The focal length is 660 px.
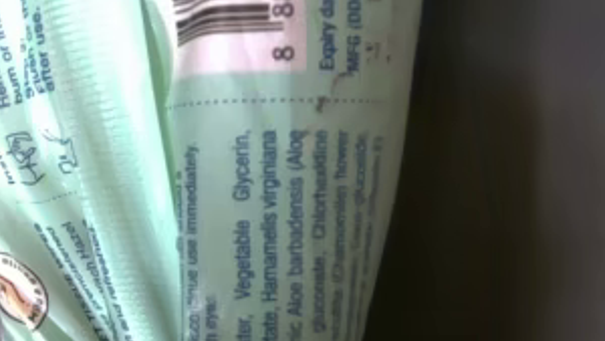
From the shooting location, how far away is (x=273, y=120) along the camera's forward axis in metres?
0.064

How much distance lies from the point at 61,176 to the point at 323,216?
1.30 inches

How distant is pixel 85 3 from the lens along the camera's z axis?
0.070m

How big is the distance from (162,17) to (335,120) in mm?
20

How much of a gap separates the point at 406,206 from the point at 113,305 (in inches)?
1.72

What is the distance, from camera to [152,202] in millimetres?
73

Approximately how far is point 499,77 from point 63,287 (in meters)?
0.064

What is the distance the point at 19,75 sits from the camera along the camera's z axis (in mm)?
74

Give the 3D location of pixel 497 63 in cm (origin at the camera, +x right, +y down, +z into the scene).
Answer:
(2.5, -1.4, 9.1)

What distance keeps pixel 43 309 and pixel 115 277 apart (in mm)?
16

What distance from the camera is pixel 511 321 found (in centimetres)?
9.6

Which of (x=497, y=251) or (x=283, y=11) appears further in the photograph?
(x=497, y=251)

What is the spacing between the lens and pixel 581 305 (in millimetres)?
93

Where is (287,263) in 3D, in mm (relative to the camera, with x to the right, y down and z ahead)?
(-2, 9, 65)

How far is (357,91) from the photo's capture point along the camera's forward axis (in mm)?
66

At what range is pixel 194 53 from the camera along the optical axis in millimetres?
64

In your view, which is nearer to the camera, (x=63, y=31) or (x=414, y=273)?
(x=63, y=31)

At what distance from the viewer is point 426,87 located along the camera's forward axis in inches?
3.67

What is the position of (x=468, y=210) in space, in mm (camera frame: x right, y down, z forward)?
(23, 6, 95)

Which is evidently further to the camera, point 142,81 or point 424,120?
point 424,120
